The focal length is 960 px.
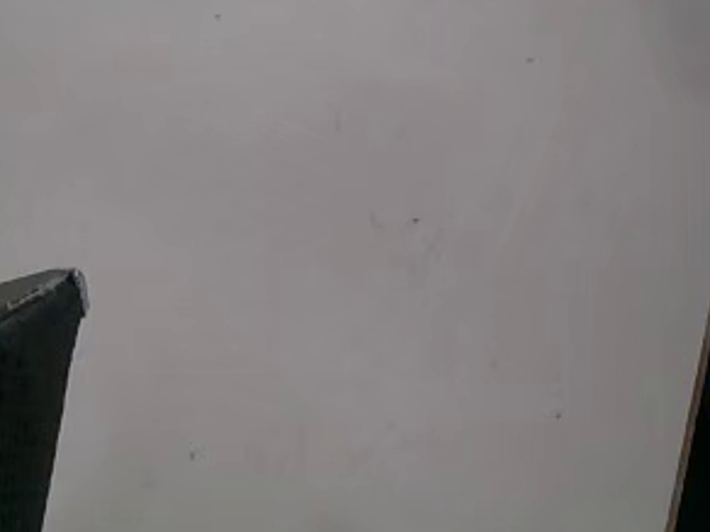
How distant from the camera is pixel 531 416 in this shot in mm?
158

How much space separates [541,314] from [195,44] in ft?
0.248

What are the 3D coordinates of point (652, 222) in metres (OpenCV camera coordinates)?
(0.060, -0.009, 0.194)

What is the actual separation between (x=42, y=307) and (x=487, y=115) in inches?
4.61

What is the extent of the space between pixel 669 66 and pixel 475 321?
97 mm

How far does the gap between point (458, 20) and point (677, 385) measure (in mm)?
81

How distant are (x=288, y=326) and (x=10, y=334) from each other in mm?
66

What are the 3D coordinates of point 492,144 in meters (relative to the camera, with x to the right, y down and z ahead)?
(0.026, -0.023, 0.182)

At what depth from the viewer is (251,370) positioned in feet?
0.444

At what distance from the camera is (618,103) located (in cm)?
20.6

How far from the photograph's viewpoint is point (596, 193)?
190 millimetres

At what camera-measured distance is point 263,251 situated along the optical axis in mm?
147

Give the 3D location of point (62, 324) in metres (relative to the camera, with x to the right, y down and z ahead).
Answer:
(-0.029, 0.006, 0.093)

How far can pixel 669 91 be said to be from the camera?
0.711 ft

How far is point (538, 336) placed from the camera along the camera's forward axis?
0.166 meters

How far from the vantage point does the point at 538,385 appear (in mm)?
161

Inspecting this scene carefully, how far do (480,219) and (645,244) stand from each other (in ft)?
0.129

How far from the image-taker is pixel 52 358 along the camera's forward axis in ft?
0.292
